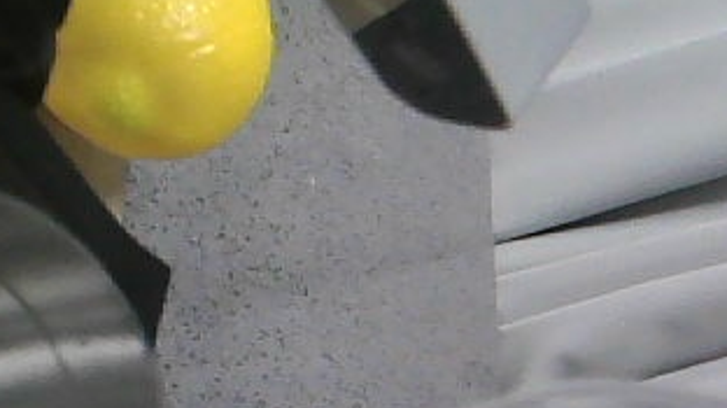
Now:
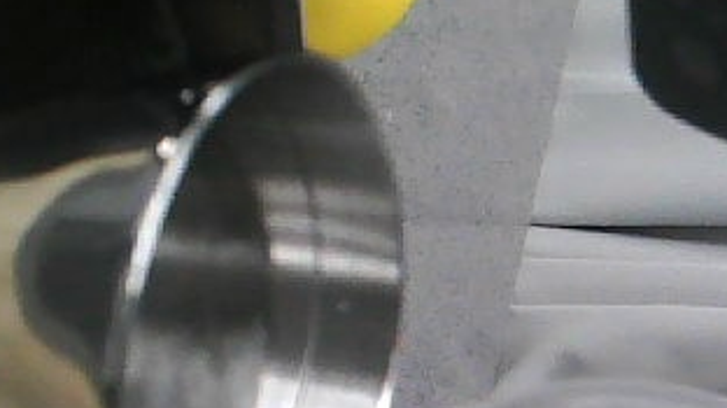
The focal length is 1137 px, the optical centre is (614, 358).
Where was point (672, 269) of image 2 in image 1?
[641, 246]
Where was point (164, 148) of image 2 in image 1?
moved
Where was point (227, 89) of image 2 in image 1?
moved
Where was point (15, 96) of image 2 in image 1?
moved
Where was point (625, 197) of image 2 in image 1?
[578, 189]
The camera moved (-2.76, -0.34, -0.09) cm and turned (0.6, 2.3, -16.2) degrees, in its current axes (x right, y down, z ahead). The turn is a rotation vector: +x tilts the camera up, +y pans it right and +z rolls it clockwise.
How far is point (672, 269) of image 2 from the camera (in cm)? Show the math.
Same point in image 1: (641, 246)
Lens distortion: small
With the camera's turn undone = (641, 246) rotated by (-0.6, -2.3, 16.2) degrees = (624, 263)
Parallax in x = 624 - 672 = -48 px
Pixels from centre = 624 - 614 = 10 px
Depth = (focal length * move right - pixels from centre * move ahead) / parallax = (1137 * (-2.76) - 10 * (-0.09)) / (-48) = (-3138.12 - (-0.9)) / (-48) = -3137.22 / (-48) = 65.4 cm
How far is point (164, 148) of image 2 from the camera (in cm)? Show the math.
Same point in image 1: it moved, so can't triangulate
Depth ~ 8.2 cm
